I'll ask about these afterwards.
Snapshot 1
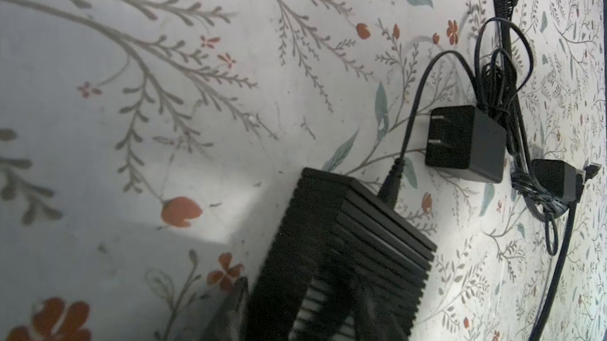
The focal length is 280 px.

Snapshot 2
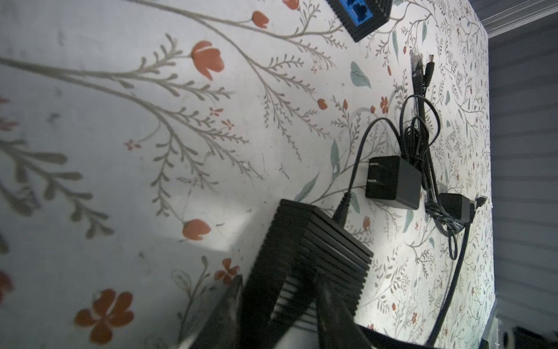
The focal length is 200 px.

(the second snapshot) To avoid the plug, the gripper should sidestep left.
